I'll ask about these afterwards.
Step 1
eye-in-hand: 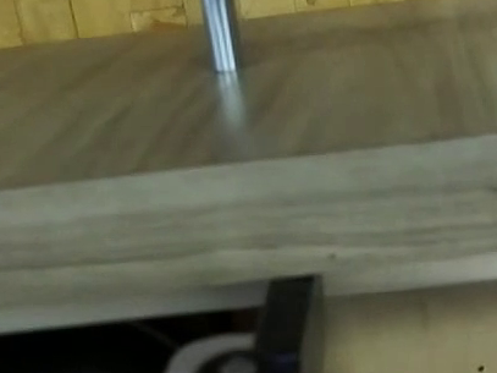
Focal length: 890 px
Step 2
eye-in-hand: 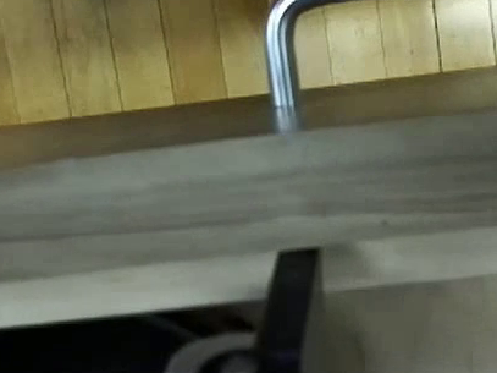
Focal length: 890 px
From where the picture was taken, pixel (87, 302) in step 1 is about 15.9 cm away.
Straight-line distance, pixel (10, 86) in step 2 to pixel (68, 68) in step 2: 6.8 cm.
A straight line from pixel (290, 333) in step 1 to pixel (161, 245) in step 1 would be 3.7 cm long.
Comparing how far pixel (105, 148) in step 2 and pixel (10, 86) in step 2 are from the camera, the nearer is pixel (105, 148) in step 2.
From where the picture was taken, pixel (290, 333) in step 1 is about 12.7 cm away.
